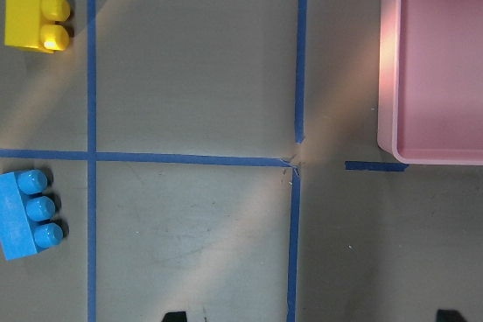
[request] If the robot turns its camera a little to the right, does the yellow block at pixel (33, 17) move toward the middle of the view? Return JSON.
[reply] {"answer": "no"}
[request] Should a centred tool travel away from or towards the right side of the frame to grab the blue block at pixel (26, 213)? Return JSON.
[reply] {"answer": "away from"}
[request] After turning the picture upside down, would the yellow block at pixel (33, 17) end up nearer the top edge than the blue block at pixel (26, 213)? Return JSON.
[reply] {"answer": "no"}
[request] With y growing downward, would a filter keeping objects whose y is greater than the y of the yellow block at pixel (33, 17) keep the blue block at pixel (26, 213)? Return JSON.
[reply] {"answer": "yes"}
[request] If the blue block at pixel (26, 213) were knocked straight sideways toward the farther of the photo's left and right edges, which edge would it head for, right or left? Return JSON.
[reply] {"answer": "right"}
